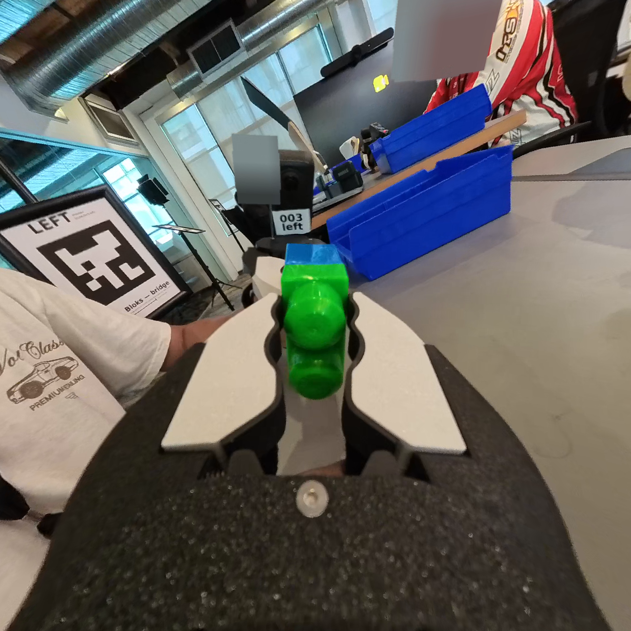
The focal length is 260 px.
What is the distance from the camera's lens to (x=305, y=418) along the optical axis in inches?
10.53

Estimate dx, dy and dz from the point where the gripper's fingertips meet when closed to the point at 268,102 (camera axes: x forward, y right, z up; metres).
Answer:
(0.985, -0.202, 0.897)

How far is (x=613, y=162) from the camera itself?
17.19 inches

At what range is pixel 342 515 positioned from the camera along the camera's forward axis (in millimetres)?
47

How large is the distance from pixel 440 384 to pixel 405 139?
866 mm

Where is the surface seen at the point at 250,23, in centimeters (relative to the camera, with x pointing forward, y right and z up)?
(338.3, -83.0, 372.8)

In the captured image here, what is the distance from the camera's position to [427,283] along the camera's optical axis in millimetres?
382

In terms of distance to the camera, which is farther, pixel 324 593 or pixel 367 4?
pixel 367 4

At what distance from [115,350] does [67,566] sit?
450mm

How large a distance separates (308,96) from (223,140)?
199.5 centimetres

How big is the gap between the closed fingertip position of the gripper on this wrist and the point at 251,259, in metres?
0.119

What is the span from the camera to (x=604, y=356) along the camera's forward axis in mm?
189

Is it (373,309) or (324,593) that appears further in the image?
(373,309)

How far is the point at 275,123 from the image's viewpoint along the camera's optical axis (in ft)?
14.637

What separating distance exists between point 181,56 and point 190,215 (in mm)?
2107

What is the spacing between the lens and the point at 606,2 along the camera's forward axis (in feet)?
2.937

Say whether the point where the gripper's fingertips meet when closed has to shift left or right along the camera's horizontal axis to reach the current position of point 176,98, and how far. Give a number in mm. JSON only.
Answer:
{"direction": "left", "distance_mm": 2129}

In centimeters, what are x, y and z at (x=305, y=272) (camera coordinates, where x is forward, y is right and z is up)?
(12.5, -0.5, 2.0)

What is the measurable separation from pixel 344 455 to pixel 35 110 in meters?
4.286

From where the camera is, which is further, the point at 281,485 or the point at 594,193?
the point at 594,193

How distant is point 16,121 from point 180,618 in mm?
4050

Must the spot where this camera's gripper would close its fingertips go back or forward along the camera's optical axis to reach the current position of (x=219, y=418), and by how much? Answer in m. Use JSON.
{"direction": "back", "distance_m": 0.076}

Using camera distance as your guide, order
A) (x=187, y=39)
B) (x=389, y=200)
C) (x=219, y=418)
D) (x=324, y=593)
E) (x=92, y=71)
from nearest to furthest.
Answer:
(x=324, y=593)
(x=219, y=418)
(x=389, y=200)
(x=92, y=71)
(x=187, y=39)

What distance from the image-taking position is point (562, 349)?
20.8 centimetres

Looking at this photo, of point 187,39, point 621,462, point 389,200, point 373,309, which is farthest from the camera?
point 187,39

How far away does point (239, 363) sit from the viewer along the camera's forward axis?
8.4 cm

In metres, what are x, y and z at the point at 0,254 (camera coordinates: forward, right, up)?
(0.471, -0.561, 0.109)
